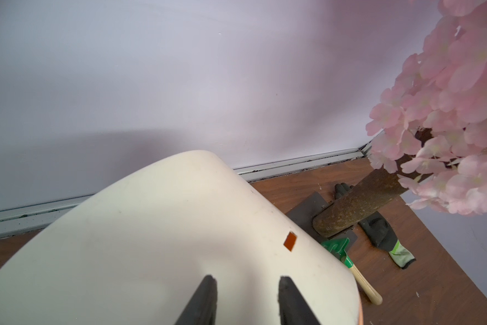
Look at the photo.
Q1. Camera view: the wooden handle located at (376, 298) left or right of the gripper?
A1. right

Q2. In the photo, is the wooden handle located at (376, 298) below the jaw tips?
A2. yes

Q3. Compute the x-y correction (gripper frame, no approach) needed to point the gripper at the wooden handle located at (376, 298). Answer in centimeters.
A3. 27 centimeters to the right, 29 centimeters down

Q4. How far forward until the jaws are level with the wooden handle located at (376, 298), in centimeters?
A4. about 17 centimeters

